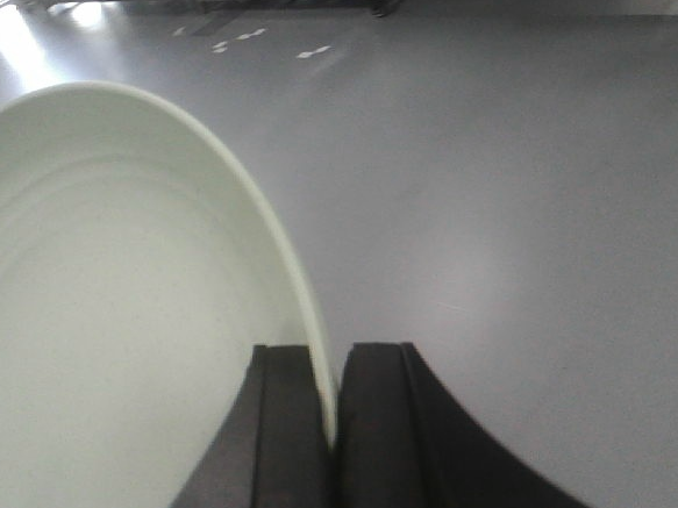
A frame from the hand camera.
Q: Find the distance between the plate @ <115, 317> and the camera.
A: Approximately 17 cm.
Q: How far back from the lens is the spot at <408, 71>?
A: Approximately 220 cm.
Q: Which one is more distant from the lens: the spot at <542, 157> or the spot at <550, 245>?
A: The spot at <542, 157>.
Q: Please tell me the depth of the spot at <459, 335> as seen from the camera.
A: Approximately 129 cm.
Q: The spot at <490, 257> is how far from the camera?
A: Approximately 142 cm.
Q: What's the camera's distance to the spot at <435, 81>?
A: Approximately 209 cm.
Q: Estimate the camera's range to the spot at <333, 83>.
A: Approximately 231 cm.
Q: How far is the spot at <459, 335> away from the plate @ <115, 317>?
A: Approximately 118 cm.
